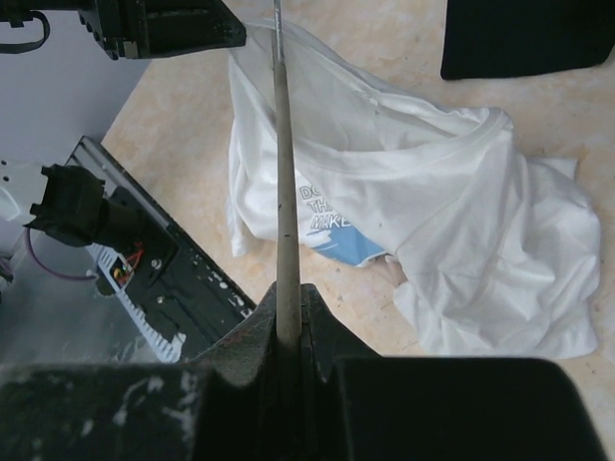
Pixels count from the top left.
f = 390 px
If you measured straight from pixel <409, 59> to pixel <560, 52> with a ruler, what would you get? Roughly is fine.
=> 6 inches
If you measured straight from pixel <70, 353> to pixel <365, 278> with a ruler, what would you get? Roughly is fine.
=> 19 inches
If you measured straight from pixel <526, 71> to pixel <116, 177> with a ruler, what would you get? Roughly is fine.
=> 24 inches
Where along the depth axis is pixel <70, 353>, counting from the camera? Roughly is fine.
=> 23 inches
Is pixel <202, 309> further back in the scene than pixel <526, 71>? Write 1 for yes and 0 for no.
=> 1
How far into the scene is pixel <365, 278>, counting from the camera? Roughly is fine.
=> 15 inches
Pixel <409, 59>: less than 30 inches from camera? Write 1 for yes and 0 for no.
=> 1
